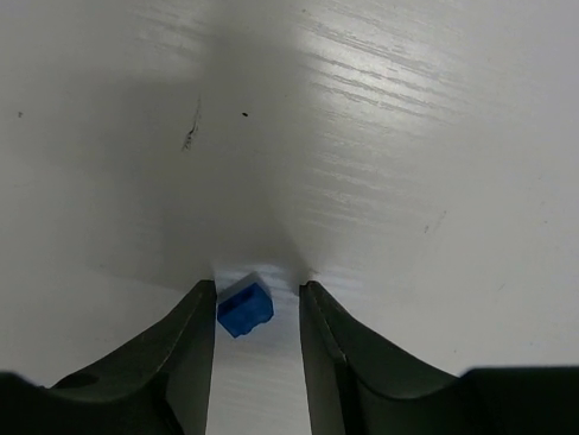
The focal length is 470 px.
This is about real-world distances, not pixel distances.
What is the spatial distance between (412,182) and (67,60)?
0.330 feet

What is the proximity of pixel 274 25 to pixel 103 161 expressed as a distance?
5.9cm

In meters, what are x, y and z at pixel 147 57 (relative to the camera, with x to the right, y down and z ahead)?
(-0.036, -0.041, 0.118)

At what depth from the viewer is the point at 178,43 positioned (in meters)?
0.117

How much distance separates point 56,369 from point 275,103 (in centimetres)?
11.7

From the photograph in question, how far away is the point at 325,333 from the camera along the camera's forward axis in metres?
0.100

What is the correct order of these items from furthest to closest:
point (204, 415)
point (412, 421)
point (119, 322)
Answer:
point (119, 322)
point (204, 415)
point (412, 421)

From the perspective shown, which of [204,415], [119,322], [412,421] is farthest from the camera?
[119,322]

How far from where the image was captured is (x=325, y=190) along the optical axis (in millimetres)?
138

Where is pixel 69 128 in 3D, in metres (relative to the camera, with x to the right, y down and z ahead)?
(-0.060, -0.024, 0.123)

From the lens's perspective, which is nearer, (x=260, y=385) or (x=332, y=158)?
(x=332, y=158)

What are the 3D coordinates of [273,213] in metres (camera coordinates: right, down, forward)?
(-0.005, -0.001, 0.140)

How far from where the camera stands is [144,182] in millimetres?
132

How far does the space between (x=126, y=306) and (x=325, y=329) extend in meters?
0.076

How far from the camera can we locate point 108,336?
153 millimetres

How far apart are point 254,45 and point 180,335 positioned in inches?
2.91

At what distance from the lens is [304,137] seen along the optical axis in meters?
0.131

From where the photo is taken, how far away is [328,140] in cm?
13.2

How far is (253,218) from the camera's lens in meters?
0.140

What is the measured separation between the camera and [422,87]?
0.422 feet

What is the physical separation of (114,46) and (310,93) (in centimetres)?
5.2

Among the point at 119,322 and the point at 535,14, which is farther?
the point at 119,322
